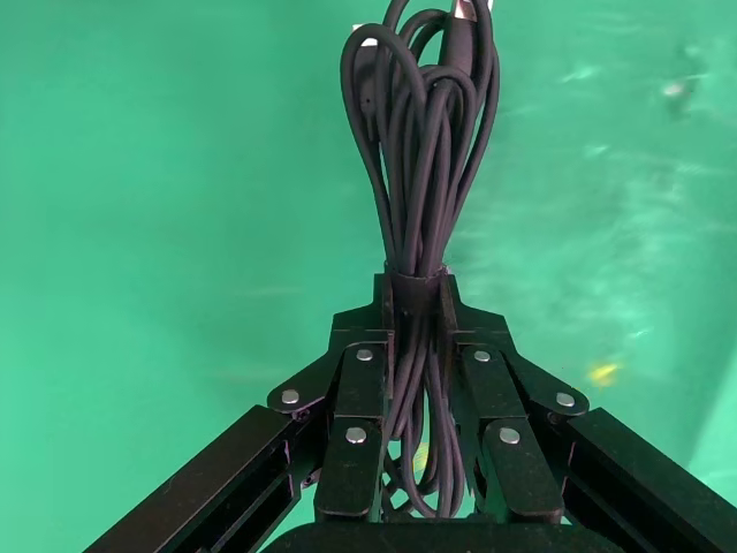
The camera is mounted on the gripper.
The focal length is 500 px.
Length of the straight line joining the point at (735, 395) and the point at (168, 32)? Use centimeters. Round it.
30 cm or so.
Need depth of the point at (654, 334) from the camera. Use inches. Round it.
Depth: 8 in.
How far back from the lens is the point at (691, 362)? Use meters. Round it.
Around 0.21 m.
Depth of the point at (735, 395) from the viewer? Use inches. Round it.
8 in or so.
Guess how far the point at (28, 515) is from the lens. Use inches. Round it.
I'd say 13 in.
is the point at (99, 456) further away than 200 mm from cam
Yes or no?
yes
